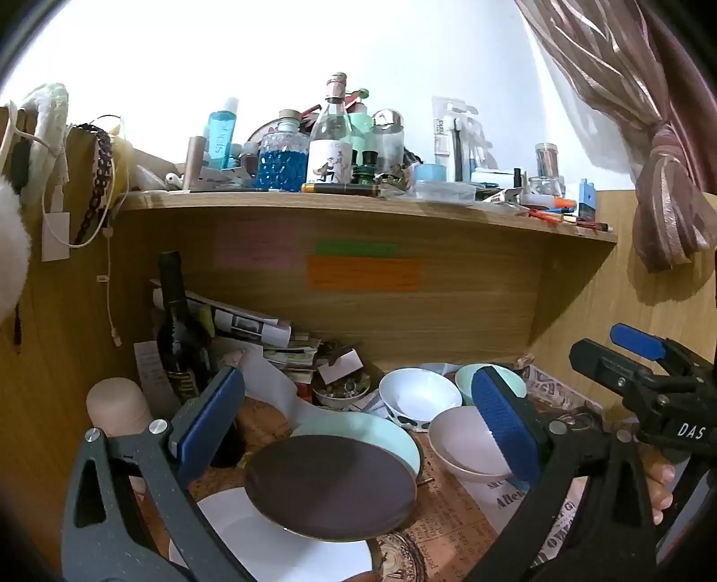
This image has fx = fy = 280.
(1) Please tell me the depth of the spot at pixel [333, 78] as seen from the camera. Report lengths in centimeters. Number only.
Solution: 26.4
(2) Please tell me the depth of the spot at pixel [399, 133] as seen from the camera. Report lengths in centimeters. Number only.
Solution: 35.4
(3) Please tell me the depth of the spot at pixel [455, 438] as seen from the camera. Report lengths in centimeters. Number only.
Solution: 34.6
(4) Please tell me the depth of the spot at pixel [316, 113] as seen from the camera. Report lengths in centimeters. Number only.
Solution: 38.2
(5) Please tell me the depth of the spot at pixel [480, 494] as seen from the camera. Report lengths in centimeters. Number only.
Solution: 24.5
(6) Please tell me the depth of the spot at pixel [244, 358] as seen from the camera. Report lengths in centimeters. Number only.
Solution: 34.4
